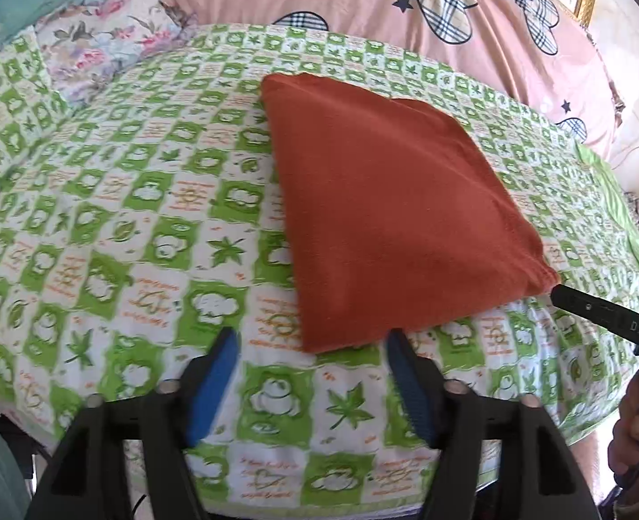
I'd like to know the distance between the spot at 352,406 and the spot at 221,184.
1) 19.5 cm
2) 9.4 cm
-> 1
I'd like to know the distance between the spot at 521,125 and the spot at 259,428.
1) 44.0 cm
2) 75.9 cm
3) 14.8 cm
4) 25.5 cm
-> 2
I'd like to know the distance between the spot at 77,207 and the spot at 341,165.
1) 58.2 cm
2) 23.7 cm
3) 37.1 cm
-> 2
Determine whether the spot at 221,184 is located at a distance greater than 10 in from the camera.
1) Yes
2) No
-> 2
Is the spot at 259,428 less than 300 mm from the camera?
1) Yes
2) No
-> 1
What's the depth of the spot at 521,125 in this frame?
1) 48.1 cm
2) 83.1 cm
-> 1
